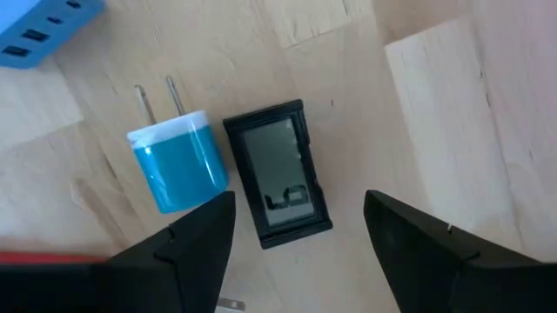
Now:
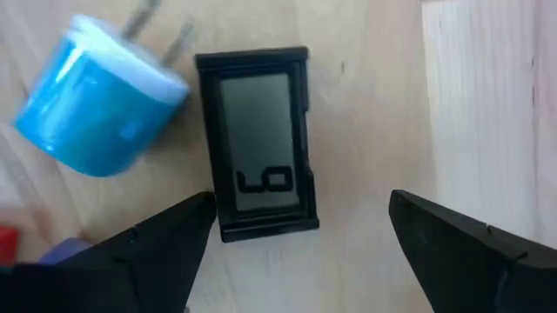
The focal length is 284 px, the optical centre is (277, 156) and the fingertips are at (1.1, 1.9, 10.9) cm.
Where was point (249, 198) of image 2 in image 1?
[276, 213]
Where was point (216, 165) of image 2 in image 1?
[249, 195]
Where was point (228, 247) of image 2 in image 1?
[266, 253]
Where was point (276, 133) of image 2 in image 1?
[289, 162]
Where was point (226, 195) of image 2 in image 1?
[260, 214]
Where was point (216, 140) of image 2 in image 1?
[246, 175]
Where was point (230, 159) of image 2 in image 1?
[258, 187]
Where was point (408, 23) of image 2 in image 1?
[376, 62]
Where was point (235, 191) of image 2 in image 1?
[266, 210]
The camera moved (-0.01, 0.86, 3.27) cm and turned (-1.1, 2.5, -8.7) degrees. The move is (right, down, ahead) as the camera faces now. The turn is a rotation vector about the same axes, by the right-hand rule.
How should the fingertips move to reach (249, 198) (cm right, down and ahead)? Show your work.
Match in image 1: (276, 213)
Lens distortion: small
With the camera's turn undone = (276, 213) rotated by (1.1, -2.5, 8.7) degrees = (255, 206)
Shift in y = 206 − 198 = 8 px, too small to triangulate
Depth by eye ≈ 9.7 cm
Right of the camera = (x − centre x) × depth ÷ focal length = (249 − 277) × 9.7 ÷ 284 = -1.0 cm
Down from the camera = (y − centre y) × depth ÷ focal length = (198 − 156) × 9.7 ÷ 284 = 1.4 cm
From the fingertips = (right, down, depth) − fingertips = (-1.0, 1.4, 9.7) − (1.1, 1.9, 10.9) = (-2.1, -0.5, -1.2) cm
Between the fingers? maybe
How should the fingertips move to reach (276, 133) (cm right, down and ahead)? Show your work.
Match in image 1: (289, 162)
Lens distortion: small
With the camera's turn undone = (289, 162) rotated by (1.1, -2.5, 8.7) degrees = (276, 157)
Shift in y = 157 − 133 = 24 px
Pixels from centre = 157 − 156 = 1 px
Depth = (focal length × move down − pixels from centre × move ahead) ÷ shift = (284 × 0.86 − 1 × 3.27) ÷ 24 = (244.24 − 3.27) ÷ 24 = 240.97 ÷ 24 = 10.0 cm
Right of the camera = (x − centre x) × depth ÷ focal length = (276 − 277) × 10.0 ÷ 284 = 0.0 cm
Down from the camera = (y − centre y) × depth ÷ focal length = (133 − 156) × 10.0 ÷ 284 = -0.8 cm
From the fingertips = (right, down, depth) − fingertips = (0.0, -0.8, 10.0) − (1.1, 1.9, 10.9) = (-1.1, -2.7, -0.9) cm
Between the fingers? no
